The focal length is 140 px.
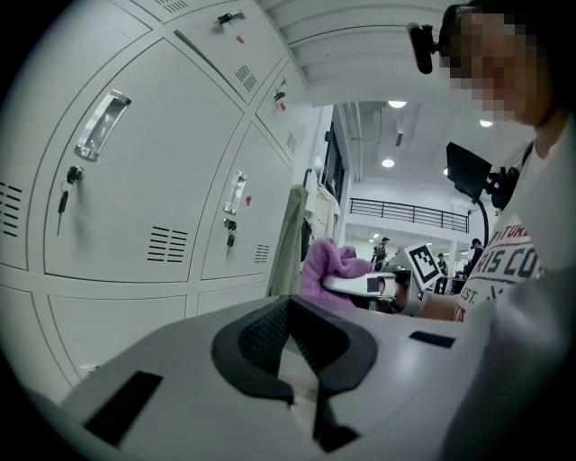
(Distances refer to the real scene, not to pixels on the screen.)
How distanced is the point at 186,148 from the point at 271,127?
295 mm

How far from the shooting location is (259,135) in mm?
348

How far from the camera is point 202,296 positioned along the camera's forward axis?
270 mm

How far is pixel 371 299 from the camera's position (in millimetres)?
164

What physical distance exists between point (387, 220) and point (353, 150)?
3.376 m

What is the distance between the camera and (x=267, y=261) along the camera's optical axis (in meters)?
0.500

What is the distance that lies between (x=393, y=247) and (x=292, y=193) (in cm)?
709.7

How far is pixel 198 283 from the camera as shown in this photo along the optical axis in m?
0.261

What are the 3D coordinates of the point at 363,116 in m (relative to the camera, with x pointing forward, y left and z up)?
(3.281, -2.366, 3.616)

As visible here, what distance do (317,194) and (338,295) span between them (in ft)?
4.240

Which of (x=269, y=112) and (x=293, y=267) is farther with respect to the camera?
(x=293, y=267)

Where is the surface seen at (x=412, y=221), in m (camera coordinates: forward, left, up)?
(4.879, -5.557, 0.345)

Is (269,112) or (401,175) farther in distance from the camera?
(401,175)

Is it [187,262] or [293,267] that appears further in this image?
[293,267]

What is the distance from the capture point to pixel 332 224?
1.328m

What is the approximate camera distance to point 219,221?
0.965ft

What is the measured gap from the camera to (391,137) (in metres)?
3.500
